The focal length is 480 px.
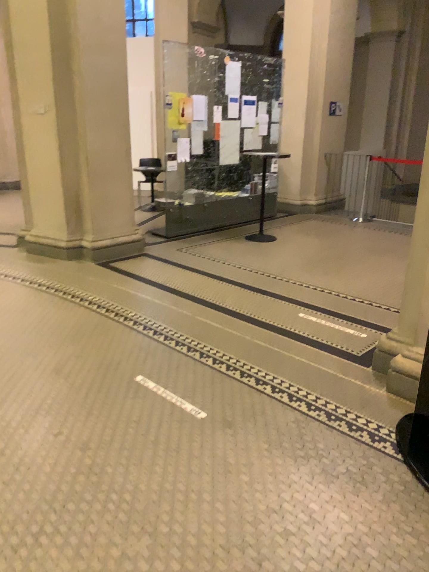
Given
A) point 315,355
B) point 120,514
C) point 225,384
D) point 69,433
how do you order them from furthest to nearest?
point 315,355 > point 225,384 > point 69,433 > point 120,514

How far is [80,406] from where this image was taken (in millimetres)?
2600

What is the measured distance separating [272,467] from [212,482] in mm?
293

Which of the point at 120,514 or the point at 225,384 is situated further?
the point at 225,384

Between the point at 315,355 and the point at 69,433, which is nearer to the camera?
the point at 69,433

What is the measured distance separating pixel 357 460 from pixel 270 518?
0.56 meters

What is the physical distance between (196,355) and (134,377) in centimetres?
49

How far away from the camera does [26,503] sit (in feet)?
6.41

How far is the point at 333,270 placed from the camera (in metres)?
4.99

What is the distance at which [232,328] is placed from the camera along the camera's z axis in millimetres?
3650

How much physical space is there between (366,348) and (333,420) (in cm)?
92

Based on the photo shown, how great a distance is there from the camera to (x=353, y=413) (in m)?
2.57

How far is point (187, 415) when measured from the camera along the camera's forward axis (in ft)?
8.34

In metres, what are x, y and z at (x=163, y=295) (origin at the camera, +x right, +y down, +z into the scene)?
(-0.46, 0.14, 4.30)

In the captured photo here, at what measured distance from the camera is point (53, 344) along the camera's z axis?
3320 mm

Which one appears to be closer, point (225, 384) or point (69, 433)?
point (69, 433)

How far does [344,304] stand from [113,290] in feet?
6.76

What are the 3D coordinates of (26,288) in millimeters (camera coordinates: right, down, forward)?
(-1711, 78, 4359)

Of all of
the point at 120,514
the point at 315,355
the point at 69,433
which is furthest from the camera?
the point at 315,355

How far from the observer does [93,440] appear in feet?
7.64

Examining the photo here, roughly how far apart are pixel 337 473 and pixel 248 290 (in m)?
2.44

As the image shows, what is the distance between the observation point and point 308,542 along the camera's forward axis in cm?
178

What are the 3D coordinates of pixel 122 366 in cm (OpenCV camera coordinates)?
(-58, 56, 306)
